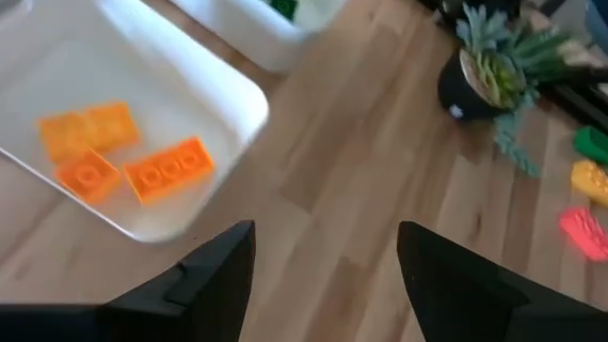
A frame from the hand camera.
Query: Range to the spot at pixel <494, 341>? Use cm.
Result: 6.4
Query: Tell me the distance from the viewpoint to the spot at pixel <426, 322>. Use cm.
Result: 8.9
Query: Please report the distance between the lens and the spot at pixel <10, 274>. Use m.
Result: 0.233
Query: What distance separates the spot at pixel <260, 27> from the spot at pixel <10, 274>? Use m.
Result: 0.271
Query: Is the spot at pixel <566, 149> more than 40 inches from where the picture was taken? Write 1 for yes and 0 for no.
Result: 0
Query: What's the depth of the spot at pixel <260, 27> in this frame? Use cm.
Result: 31.3
